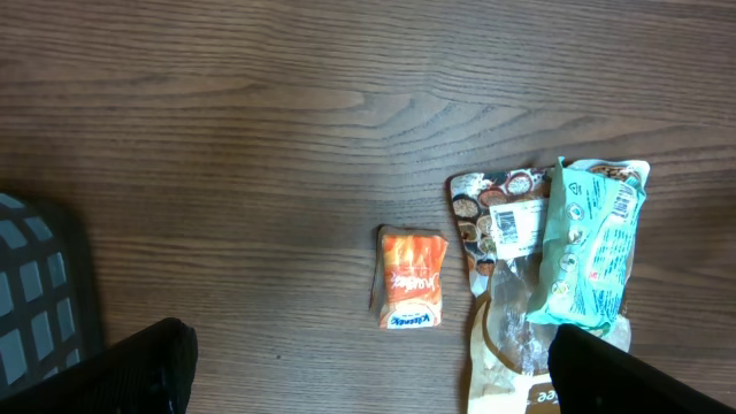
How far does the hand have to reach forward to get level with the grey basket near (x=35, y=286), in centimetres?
About 10 cm.
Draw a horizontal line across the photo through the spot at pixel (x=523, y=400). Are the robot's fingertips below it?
No.
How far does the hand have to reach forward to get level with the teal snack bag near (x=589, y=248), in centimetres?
About 15 cm.
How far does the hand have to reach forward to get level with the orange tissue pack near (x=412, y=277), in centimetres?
About 15 cm.
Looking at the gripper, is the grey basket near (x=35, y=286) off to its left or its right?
Left.
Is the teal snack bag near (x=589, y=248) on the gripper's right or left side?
Right.
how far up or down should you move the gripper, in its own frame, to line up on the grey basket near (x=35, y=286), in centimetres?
Down 6 cm.
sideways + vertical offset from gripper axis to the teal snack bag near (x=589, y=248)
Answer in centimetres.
Right 15 cm; down 7 cm.
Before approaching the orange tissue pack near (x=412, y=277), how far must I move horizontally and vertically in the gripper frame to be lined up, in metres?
Right 0.03 m; down 0.09 m.
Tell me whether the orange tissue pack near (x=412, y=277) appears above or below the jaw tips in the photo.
Above.
